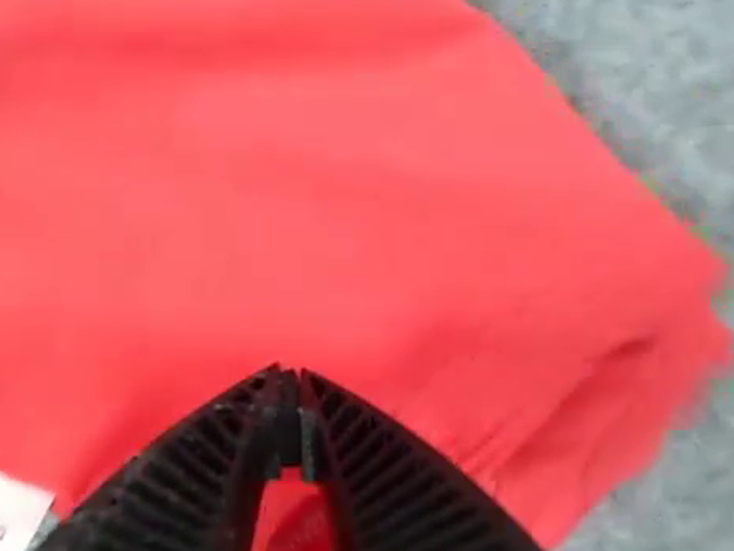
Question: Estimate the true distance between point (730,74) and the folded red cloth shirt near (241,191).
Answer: Roughly 117 mm.

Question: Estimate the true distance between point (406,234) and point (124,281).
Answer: Roughly 69 mm.

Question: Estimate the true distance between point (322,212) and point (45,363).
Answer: Roughly 78 mm.

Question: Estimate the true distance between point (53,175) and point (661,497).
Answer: Roughly 182 mm.

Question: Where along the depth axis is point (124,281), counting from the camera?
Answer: Point (124,281) sits about 172 mm away.

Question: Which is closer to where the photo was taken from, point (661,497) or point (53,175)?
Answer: That would be point (53,175).

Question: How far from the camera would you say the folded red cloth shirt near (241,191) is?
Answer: Close to 170 mm.

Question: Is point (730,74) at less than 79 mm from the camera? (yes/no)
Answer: no

